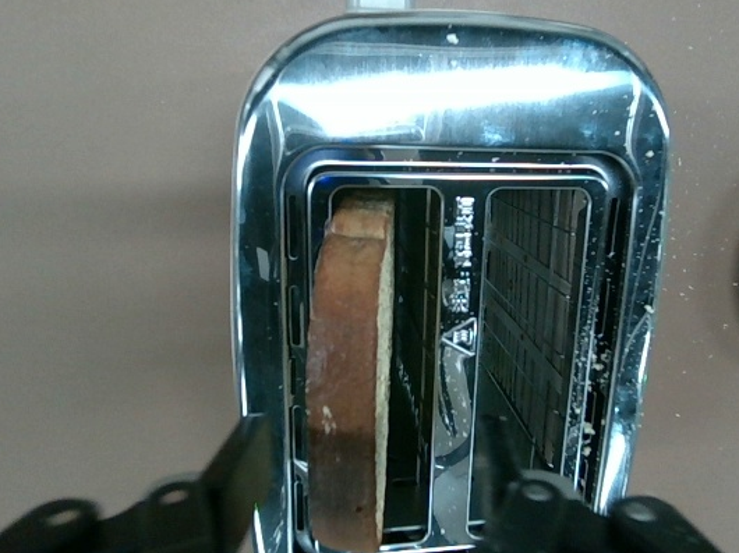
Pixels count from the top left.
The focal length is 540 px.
State whether the toaster appears left or right of the gripper.
Answer: right
Is the gap between the fingertips and the slice smaller than 0.03m? (yes/no)
Answer: no
My hand camera: how far up or down to the toaster from my aim, in m?
Answer: 0.094 up
What's the camera depth reading for the toaster, in m?
Answer: 0.174
